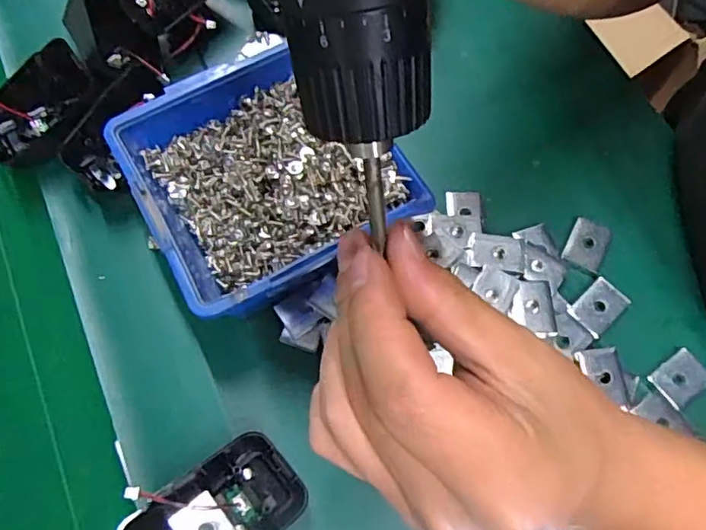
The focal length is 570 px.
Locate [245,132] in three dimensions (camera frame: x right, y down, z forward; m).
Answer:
(-0.055, -0.067, 0.291)

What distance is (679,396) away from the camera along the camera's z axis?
275 millimetres

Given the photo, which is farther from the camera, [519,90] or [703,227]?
[519,90]

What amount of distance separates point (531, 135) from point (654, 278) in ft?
0.345

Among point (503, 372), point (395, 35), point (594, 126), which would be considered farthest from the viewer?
point (594, 126)

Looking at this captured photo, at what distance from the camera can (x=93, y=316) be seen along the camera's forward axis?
0.293m

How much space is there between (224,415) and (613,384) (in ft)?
0.617

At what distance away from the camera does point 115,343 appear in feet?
0.935

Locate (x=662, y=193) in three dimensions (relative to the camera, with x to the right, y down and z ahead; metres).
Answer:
(0.173, -0.040, 0.318)

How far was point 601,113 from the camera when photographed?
1.119ft

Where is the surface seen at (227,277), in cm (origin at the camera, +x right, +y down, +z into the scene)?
(-6.2, 0.6, 28.4)

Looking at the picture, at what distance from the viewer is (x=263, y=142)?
0.290 metres

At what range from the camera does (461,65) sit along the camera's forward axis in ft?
1.131

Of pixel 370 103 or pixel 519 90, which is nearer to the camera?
pixel 370 103

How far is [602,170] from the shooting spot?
1.065ft

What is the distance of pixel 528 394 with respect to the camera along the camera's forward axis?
0.167m

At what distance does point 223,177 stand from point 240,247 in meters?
0.037

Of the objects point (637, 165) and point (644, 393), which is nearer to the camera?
point (644, 393)

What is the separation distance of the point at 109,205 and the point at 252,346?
11.6 centimetres

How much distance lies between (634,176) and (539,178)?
5.2 cm

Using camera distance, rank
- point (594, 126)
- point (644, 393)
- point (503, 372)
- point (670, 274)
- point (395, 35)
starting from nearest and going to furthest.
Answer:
point (395, 35), point (503, 372), point (644, 393), point (670, 274), point (594, 126)

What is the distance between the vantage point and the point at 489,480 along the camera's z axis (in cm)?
14.1

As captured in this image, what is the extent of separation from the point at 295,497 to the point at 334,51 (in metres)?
0.198
